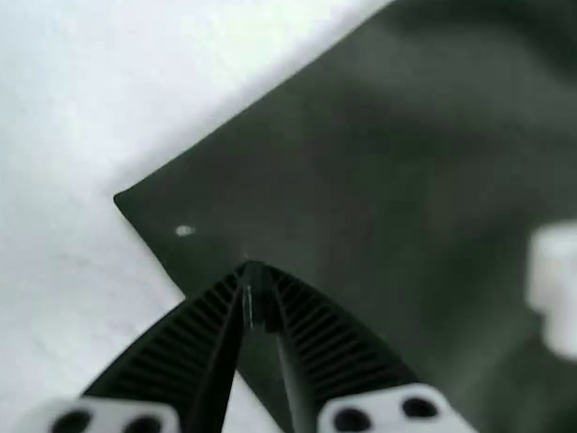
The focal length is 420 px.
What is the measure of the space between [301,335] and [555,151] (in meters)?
0.13

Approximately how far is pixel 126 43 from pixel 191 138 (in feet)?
0.14

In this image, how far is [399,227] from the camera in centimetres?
16.9

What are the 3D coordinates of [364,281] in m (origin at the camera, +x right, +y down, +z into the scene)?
(0.031, 0.027, 0.172)

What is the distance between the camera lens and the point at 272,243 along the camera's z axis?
16.9cm

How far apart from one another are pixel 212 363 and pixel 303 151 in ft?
0.31

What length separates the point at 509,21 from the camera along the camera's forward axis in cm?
15.4

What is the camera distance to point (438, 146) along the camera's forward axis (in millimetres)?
164

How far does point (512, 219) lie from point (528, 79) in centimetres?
5.3

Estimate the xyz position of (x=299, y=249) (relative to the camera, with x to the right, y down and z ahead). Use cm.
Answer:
(0.5, 1.3, 16.9)

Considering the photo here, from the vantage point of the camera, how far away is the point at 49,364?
19.4 centimetres

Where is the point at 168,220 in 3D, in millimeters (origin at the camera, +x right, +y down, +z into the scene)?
(-48, 1, 169)

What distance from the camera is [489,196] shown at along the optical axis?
0.548 feet

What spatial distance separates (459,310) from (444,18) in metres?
0.11

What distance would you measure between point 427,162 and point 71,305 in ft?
0.53

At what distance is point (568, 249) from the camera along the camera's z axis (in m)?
0.17

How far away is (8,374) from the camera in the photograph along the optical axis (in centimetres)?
19.5

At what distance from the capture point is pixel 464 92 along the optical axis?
0.16 metres
